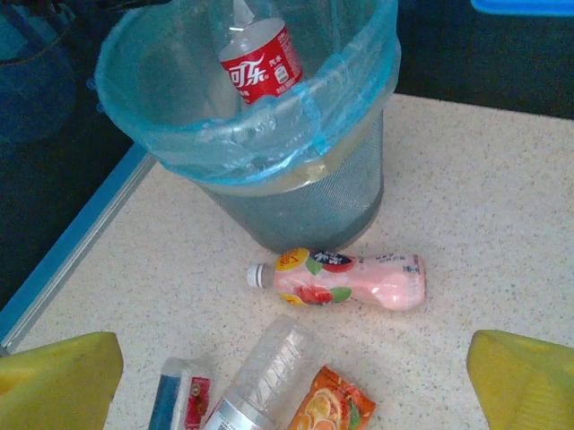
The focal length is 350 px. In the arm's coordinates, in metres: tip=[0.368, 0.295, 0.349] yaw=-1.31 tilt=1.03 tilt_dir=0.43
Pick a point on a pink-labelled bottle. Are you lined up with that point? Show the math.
Pink-labelled bottle: at (308, 277)
Going straight down, the gripper lands at: (379, 411)
Error right in the picture ≈ -0.057 m
Error up in the picture ≈ 0.132 m
Picture right, in the arm's axes = (cos(yaw), sin(yaw)) = (cos(-1.31), sin(-1.31)) = (0.258, -0.966)
Picture up, in the arm's axes = (-sin(yaw), cos(yaw)) = (0.966, 0.258)
Move = error right · picture right + error up · picture up = -0.057 · (0.258, -0.966) + 0.132 · (0.966, 0.258) = (0.113, 0.089) m
Goal = tip + move = (0.368, 0.295) + (0.113, 0.089) = (0.481, 0.384) m
Distance to move = √(0.113² + 0.089²) = 0.144 m
Lined up (within 0.02 m)? 0.144 ≥ 0.02, so no
